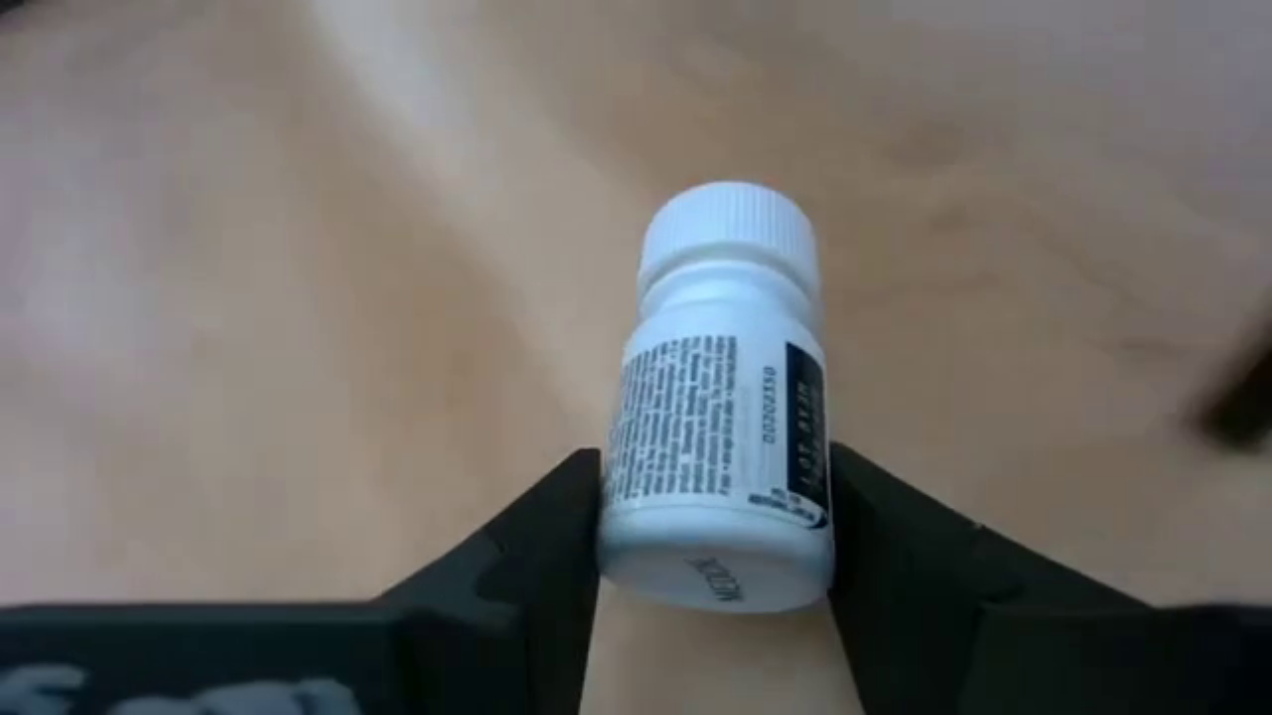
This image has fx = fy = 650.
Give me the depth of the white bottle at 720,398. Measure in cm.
It's roughly 9.3cm from the lens.
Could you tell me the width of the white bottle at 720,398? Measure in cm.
roughly 3.2cm
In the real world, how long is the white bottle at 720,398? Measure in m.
Somewhere around 0.073m.
